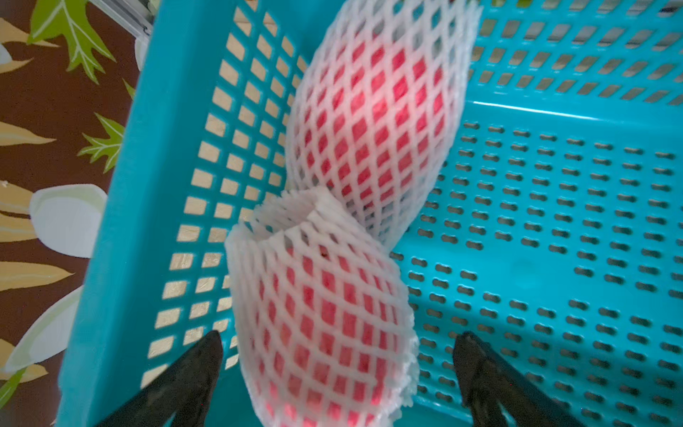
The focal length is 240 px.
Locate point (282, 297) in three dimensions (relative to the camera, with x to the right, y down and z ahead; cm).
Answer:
(-2.1, 3.0, 8.7)

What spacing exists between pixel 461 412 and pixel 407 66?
0.182 meters

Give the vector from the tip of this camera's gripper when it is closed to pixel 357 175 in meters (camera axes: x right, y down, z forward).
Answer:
(0.008, -0.065, 0.011)

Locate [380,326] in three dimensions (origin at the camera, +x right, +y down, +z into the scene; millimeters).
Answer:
(16, 42, 92)

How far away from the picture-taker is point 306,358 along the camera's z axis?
0.085m

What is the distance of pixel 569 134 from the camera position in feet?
0.484

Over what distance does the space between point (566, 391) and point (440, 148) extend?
0.500 ft

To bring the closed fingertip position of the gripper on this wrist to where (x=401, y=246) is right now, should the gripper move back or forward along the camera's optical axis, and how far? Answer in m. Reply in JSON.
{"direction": "forward", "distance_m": 0.064}

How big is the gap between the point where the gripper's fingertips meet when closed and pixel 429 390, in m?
0.095

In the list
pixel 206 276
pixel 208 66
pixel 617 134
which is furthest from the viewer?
pixel 617 134

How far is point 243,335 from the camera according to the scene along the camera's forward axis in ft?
0.308

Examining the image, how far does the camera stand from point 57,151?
216 mm

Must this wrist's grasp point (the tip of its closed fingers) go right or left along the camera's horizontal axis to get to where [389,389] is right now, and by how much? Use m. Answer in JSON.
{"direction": "right", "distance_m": 0.020}

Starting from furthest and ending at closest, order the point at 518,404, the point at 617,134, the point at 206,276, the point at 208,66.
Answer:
the point at 617,134 > the point at 206,276 > the point at 208,66 > the point at 518,404

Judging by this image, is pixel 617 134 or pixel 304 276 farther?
pixel 617 134

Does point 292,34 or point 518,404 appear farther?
point 292,34

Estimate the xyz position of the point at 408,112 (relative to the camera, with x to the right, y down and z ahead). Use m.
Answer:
(0.028, -0.038, 0.098)

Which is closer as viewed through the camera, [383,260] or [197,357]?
[197,357]

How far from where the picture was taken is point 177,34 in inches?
3.32

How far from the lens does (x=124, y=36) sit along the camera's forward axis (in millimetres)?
250

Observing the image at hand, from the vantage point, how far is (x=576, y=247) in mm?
142

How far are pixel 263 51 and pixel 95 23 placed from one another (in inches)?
9.34

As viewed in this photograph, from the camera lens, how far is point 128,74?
0.850 ft

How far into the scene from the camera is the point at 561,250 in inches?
5.74

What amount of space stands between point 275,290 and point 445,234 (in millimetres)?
115

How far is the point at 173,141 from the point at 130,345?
0.238 feet

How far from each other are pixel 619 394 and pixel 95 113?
1.487 feet
